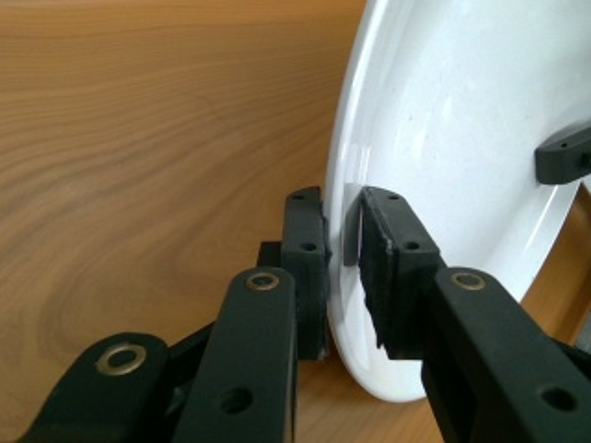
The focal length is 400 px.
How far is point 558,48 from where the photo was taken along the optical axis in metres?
0.169

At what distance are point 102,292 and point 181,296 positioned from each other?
24 mm

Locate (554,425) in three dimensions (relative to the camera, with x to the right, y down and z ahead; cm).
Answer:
(2.9, 2.3, 4.3)

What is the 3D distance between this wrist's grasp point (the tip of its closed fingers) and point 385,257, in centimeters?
3.1

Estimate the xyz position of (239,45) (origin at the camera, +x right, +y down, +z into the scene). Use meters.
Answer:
(-0.027, -0.086, 0.197)

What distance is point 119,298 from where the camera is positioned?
0.425 feet

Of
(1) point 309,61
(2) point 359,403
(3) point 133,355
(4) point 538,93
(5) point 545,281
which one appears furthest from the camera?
(5) point 545,281

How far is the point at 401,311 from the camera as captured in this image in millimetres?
80

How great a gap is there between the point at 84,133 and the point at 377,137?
0.337ft

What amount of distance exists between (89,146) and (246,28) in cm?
10.5

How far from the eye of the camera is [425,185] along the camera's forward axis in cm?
15.5

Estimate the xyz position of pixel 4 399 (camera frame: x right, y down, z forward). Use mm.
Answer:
(-76, 47, 108)

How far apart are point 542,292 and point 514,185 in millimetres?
90

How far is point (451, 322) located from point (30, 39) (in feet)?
0.555

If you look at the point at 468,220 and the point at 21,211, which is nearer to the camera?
the point at 21,211

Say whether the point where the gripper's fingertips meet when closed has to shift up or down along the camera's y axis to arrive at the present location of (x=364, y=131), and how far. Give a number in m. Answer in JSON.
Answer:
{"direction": "up", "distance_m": 0.025}

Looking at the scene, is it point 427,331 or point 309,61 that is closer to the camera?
point 427,331

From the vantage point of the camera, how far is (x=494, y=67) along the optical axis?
15.4cm

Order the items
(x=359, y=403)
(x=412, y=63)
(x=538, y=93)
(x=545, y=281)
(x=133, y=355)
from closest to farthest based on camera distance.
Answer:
(x=133, y=355) → (x=412, y=63) → (x=359, y=403) → (x=538, y=93) → (x=545, y=281)

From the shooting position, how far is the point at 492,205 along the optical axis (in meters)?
0.188

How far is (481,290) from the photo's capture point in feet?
0.226

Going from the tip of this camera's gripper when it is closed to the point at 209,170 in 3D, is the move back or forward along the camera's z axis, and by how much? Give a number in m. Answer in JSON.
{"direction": "forward", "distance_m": 0.051}

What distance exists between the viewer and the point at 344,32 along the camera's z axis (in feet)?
0.794

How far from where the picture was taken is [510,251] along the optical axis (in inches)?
8.27

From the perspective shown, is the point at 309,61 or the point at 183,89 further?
the point at 309,61

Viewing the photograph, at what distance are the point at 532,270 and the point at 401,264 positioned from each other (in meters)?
0.179

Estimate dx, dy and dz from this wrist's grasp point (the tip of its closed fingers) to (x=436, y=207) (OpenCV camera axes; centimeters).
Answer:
(4.4, -0.8, 5.4)
